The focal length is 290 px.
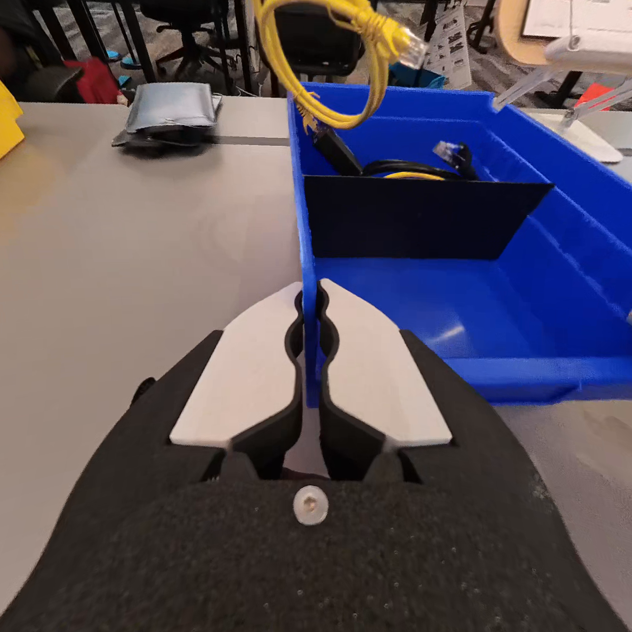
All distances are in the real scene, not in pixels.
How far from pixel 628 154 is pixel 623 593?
0.592 metres

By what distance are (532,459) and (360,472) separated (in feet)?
0.384

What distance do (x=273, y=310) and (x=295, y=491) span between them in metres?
0.062

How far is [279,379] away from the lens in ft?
0.256

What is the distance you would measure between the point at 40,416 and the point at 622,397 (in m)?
0.350

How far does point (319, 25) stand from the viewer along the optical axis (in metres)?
1.284

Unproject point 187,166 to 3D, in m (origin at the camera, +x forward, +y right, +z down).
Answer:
(0.365, -0.167, -0.194)

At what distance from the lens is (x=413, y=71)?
1837 millimetres

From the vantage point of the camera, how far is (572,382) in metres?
0.139

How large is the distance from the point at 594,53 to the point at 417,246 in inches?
12.06

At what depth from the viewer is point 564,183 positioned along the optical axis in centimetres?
21.2

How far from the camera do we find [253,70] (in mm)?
2450

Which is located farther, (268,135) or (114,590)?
(268,135)

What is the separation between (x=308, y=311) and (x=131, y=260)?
234 millimetres

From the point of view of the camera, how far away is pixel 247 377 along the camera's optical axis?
0.258 ft

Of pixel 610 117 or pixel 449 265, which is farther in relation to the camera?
pixel 610 117

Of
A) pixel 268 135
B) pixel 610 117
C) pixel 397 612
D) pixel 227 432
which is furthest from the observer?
pixel 610 117

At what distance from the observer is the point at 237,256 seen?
0.280 metres

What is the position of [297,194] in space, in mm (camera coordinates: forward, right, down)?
(151, -10, -65)

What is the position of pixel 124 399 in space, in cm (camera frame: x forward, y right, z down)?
(19.9, -13.1, 5.6)

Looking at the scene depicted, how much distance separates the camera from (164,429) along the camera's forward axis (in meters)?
0.066

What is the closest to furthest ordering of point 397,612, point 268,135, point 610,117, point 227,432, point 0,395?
point 397,612 → point 227,432 → point 0,395 → point 268,135 → point 610,117

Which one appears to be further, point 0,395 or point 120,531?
point 0,395
